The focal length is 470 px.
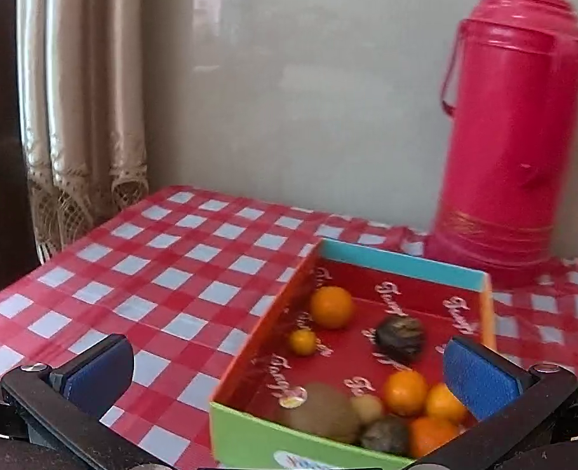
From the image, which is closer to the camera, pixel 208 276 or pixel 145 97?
pixel 208 276

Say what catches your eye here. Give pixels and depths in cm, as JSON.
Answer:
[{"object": "tall red thermos", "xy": [509, 122], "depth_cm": 41.8}, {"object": "shallow cardboard box", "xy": [401, 268], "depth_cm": 43.8}, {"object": "kiwi", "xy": [325, 408], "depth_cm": 27.7}]

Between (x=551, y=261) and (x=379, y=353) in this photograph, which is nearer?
(x=379, y=353)

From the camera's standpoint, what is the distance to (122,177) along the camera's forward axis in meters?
0.705

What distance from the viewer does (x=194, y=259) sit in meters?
0.513

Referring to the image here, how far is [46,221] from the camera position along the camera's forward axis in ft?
2.253

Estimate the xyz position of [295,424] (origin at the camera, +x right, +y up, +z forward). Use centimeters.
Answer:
(0.4, -11.4, 27.2)

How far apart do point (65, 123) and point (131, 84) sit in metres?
0.115

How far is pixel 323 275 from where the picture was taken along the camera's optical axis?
464mm

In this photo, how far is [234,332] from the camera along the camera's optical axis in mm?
405

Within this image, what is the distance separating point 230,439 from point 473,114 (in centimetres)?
38.1

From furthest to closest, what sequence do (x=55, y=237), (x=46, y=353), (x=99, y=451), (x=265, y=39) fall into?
(x=55, y=237) → (x=265, y=39) → (x=46, y=353) → (x=99, y=451)

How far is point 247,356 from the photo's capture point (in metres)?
0.309

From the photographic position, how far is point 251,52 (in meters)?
0.640

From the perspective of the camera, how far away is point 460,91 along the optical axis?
0.469 m

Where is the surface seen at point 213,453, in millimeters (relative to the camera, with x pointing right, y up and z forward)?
(-48, -138, 276)

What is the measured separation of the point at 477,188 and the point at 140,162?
0.499 m

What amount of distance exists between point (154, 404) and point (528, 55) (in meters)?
0.438
